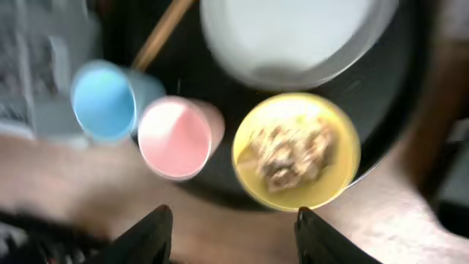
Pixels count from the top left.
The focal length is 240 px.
What planar nudge makes the fingers point straight at the round black tray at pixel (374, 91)? Answer in centimetres. Round it.
=> 15 centimeters to the right; 0 centimeters up
The yellow bowl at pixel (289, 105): left or right of the hand?
=> Right
How much more forward travel do the fingers need to be level with the yellow bowl? Answer in centimetres. Round it.
=> 18 centimeters
Teleop check — nudging the hand 40 centimeters forward, would it still be short of the round black tray?
=> No
